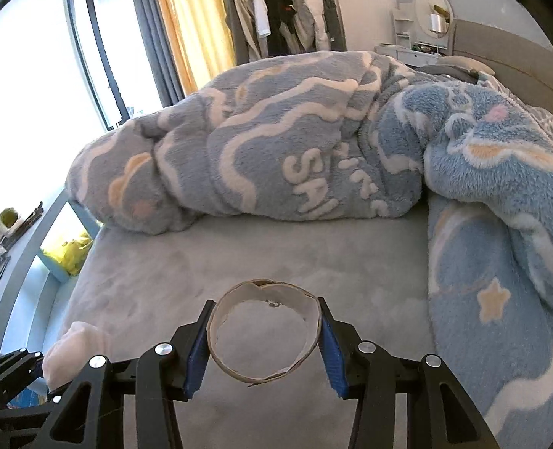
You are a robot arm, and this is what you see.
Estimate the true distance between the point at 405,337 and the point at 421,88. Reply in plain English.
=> Best guess: 22.7 cm.
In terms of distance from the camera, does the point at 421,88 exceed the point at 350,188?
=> Nope.
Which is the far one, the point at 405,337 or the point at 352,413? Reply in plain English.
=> The point at 405,337, I'd say.
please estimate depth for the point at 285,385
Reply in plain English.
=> Roughly 14.3 cm.
